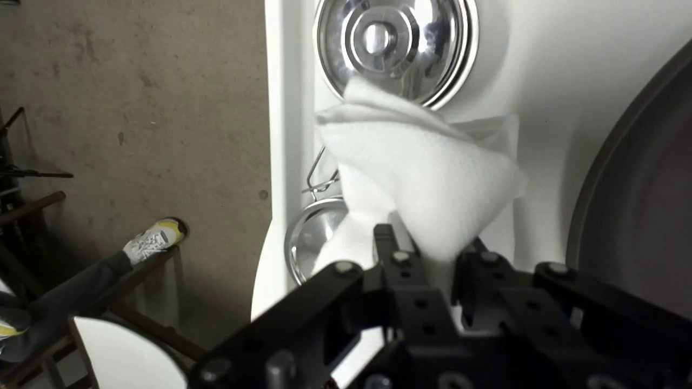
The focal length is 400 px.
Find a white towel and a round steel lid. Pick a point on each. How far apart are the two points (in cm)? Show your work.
White towel: at (426, 169), depth ≈ 14.5 cm
Round steel lid: at (392, 41), depth ≈ 23.2 cm
Difference across the image ≈ 8.1 cm
Depth difference = 23.2 - 14.5 = 8.7 cm
Distance = √(difference across the image² + depth difference²) = √(8.1² + 8.7²) = 11.9 cm
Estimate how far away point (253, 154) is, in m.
1.30
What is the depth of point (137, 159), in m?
1.53
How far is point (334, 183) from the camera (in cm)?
31.8
